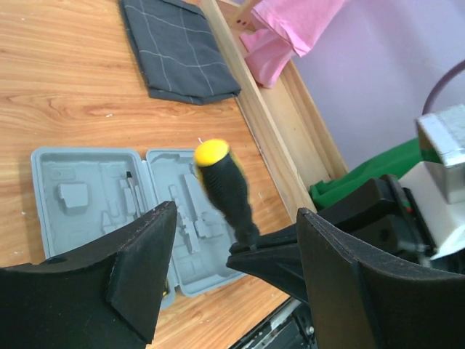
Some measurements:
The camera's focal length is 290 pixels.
What should the robot do to move the tool case at (91, 190) to where the screwdriver at (220, 174) is? Give the distances along the camera's left/right, up/down and forward/back. Roughly is fine.
Right: 0.16 m, up: 0.02 m, back: 0.19 m

From this view, does the screwdriver at (220, 174) appear wider than 0.0086 m?
Yes

